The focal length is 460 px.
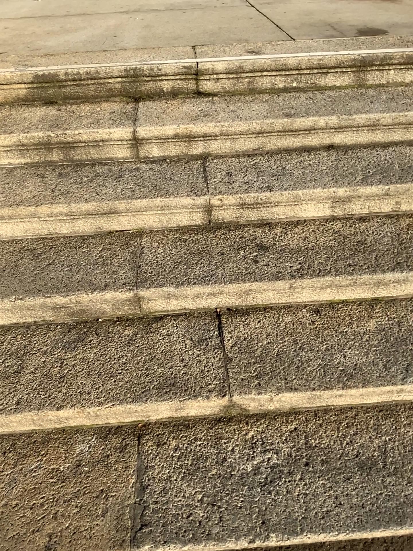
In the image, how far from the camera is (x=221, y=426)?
130 centimetres

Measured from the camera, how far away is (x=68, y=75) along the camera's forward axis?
74.8 inches

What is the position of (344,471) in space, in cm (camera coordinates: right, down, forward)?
(36, 52, 118)

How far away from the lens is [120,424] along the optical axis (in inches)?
49.1

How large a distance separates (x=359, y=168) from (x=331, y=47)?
2.16 ft

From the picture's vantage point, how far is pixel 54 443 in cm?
127

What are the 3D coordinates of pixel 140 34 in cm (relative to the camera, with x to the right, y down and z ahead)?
(-35, -123, 239)

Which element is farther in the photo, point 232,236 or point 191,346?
point 232,236

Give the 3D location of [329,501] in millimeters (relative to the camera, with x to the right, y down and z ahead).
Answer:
(302, 566, 1113)

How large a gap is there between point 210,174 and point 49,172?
0.62m

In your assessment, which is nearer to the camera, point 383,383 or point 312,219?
point 383,383

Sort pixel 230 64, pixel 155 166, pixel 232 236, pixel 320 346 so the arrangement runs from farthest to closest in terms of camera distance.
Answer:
pixel 230 64 > pixel 155 166 > pixel 232 236 > pixel 320 346

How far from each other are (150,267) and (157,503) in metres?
0.68

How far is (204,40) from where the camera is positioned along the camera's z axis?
234 cm

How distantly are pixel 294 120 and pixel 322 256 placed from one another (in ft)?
1.96

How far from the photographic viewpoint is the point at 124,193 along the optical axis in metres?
1.62

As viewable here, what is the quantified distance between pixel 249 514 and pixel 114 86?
1671mm

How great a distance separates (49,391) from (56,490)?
0.25 metres

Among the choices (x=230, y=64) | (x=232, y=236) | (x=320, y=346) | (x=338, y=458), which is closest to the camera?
(x=338, y=458)

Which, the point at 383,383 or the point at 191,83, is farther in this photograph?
the point at 191,83

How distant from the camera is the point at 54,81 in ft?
6.19

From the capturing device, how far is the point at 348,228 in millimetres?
1623

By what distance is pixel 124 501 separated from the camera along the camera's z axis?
3.70 ft
